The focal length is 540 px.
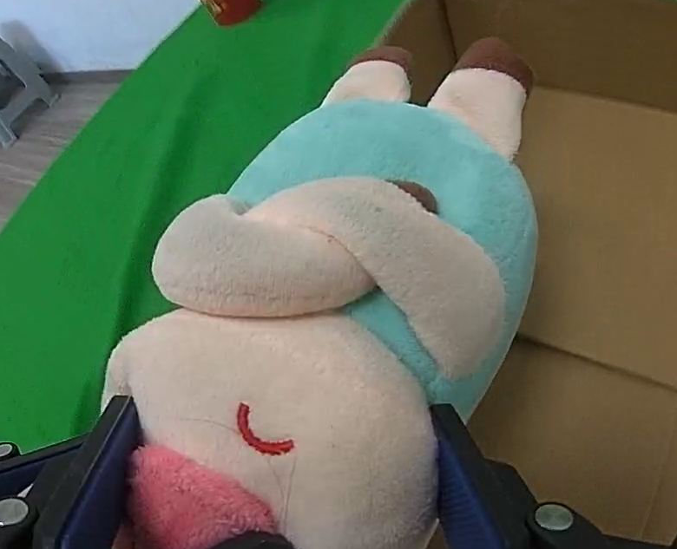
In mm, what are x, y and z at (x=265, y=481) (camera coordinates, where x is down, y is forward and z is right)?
(38, 92, -13)

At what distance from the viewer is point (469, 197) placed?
0.420ft

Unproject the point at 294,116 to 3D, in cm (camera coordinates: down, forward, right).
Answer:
(-11.0, 36.0, -2.9)

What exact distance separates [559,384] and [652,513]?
0.066 metres

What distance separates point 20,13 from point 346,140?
2.535 meters

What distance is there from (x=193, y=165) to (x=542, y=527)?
0.342 m

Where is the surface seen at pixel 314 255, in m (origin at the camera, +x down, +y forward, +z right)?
(-0.004, 0.108, -0.005)

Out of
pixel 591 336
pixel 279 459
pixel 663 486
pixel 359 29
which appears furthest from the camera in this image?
pixel 359 29

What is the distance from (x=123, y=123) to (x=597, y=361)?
0.416 m

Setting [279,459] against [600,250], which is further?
[600,250]

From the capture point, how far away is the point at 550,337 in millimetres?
211

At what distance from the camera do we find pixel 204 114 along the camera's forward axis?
0.398 m

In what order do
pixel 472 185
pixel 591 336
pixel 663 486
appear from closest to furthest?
1. pixel 472 185
2. pixel 663 486
3. pixel 591 336

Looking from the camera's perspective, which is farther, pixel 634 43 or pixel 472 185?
pixel 634 43

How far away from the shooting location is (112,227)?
1.169ft

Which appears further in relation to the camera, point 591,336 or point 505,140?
point 591,336

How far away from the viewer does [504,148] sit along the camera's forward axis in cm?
14.6

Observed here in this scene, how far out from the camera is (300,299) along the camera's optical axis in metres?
0.107

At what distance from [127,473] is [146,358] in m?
0.025

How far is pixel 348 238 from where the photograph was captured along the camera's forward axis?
11.0 centimetres

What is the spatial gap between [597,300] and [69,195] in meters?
0.393

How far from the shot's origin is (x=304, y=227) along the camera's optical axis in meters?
0.112

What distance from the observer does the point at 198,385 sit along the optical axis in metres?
0.100
